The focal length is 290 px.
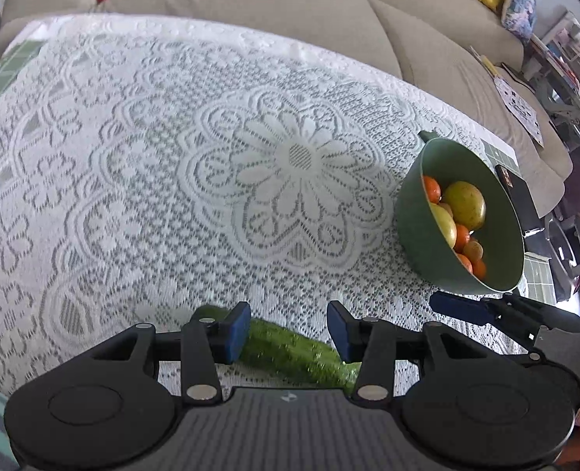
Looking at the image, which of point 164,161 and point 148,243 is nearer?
point 148,243

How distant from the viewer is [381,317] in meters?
0.274

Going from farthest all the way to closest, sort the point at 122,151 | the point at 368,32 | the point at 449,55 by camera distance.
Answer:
the point at 449,55 → the point at 368,32 → the point at 122,151

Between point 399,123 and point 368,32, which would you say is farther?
point 368,32

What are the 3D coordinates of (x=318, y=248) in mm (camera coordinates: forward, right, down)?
(282, 28, 13)

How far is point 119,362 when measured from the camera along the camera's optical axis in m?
0.065

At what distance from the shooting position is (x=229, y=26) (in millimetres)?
404

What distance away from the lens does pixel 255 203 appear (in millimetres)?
280

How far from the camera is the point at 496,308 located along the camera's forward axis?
17.3 cm

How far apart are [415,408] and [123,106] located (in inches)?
14.38

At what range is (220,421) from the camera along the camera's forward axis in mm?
51

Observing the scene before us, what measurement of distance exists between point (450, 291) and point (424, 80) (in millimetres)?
553

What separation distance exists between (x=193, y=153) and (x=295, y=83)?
7.80 inches

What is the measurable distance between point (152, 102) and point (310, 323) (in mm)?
297

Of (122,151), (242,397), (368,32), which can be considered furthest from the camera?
(368,32)

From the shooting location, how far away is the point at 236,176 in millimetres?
285

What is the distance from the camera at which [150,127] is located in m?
0.274

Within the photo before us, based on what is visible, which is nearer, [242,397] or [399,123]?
[242,397]

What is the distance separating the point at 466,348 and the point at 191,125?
0.313 m

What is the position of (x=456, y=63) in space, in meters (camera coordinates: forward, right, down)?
(0.700, 0.534, -0.552)

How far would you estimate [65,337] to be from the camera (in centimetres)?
17.3

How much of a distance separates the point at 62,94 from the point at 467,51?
1.393 meters

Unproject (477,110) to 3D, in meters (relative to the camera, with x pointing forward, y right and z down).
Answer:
(0.632, 0.522, -0.350)
